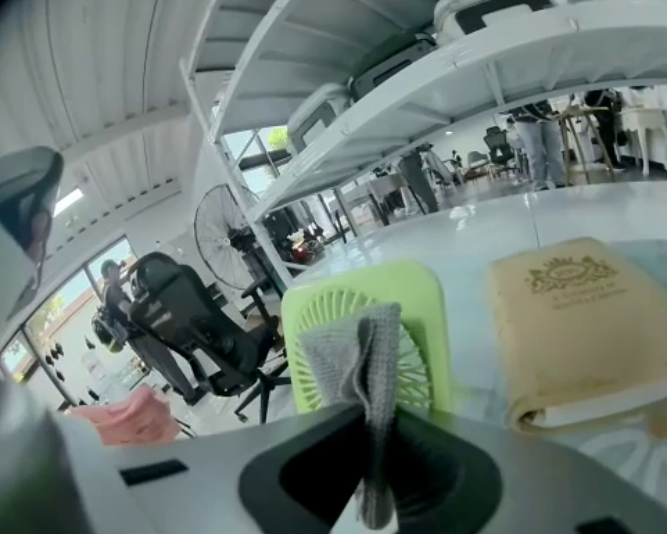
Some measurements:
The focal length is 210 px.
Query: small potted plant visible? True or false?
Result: False.
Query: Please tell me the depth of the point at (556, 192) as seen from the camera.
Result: Depth: 48.0 cm.
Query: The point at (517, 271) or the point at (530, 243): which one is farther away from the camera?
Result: The point at (530, 243) is the farther one.
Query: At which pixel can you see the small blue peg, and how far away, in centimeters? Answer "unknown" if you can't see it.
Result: unknown
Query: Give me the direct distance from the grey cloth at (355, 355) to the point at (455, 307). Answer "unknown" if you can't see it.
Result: My estimate is 23.4 cm.
